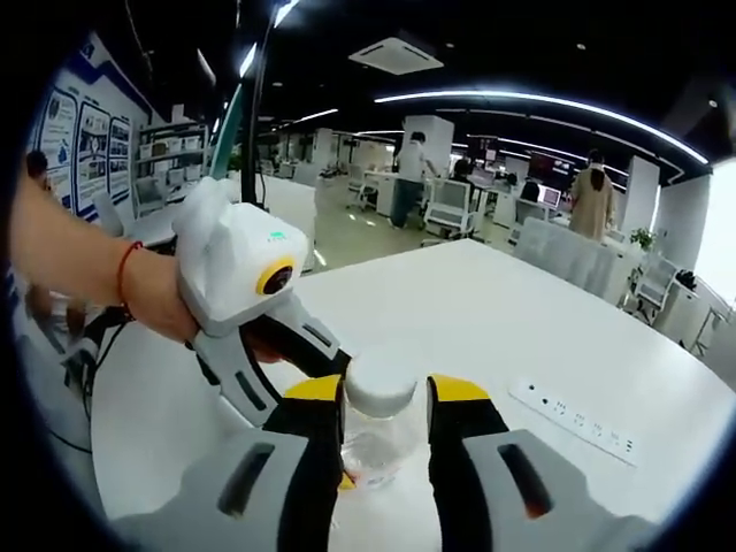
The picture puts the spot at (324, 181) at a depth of 4.97 metres.
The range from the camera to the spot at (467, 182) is 2.52 metres.
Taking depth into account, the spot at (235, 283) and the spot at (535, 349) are 0.46 metres apart.
